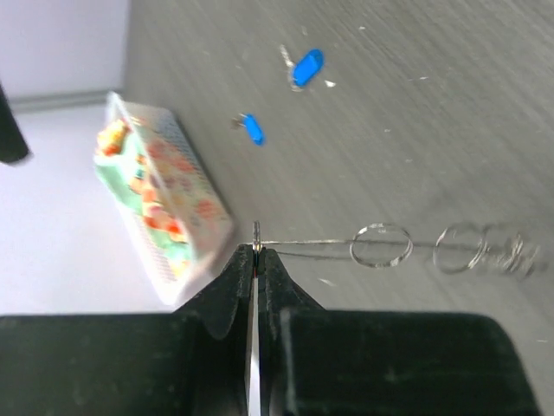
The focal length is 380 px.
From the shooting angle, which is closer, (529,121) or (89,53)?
(529,121)

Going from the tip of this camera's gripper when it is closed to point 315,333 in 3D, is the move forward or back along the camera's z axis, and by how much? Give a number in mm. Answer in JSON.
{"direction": "back", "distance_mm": 115}

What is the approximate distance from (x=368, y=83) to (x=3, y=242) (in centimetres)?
71.6

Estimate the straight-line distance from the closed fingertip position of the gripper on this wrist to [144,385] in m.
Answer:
0.119

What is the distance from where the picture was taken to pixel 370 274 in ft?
1.370

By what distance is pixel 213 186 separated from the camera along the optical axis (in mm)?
658

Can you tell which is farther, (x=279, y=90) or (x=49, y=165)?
(x=49, y=165)

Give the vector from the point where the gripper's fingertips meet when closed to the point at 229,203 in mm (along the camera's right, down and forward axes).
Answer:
(-71, -27, 480)

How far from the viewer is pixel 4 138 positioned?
0.651ft

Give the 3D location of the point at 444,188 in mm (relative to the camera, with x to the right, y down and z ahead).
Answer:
(141, -16, 321)

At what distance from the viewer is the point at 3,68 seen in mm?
747

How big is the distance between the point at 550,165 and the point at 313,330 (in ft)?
0.950

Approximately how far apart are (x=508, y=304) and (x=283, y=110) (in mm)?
306

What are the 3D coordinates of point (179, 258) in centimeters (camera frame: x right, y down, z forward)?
(-18.8, 9.7, 71.2)

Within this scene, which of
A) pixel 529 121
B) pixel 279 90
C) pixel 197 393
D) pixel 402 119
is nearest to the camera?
pixel 197 393

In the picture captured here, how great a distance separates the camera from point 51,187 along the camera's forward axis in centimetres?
77.8

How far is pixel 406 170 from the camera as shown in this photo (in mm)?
346

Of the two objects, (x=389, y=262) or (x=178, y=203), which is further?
(x=178, y=203)

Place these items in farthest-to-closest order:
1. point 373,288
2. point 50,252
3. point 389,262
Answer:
point 50,252 → point 373,288 → point 389,262

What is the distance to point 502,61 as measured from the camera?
262mm

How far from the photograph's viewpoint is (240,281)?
10.4 centimetres

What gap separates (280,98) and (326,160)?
101mm

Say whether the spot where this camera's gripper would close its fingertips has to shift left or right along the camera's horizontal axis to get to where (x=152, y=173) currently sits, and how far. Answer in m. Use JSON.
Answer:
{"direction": "left", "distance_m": 0.184}

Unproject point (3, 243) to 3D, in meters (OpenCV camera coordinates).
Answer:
(-0.521, 0.067, 0.685)

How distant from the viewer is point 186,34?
59.2cm

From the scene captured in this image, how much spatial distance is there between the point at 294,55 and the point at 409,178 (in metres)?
0.189

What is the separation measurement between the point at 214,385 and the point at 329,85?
375 mm
